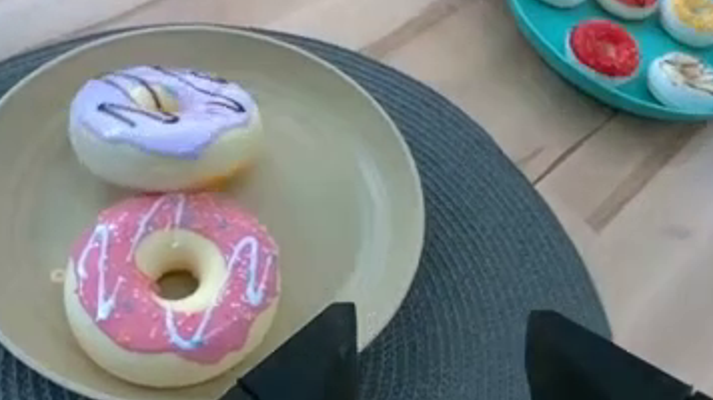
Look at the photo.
Input: Judging from the image, how far is the pink donut seen at (167, 343) from the beige plate seen at (331, 187)?
Output: 4.6 inches
Input: Hey, how wide's the pink donut seen at (167, 343)?
Output: 3.1 inches
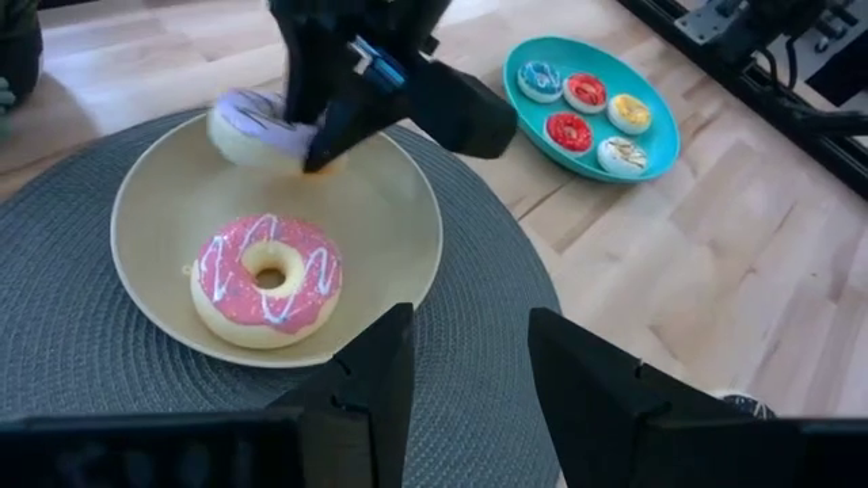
Input: Judging from the image, how far is the teal plate seen at (574, 56) from the beige plate seen at (185, 191)?
Output: 16.5 inches
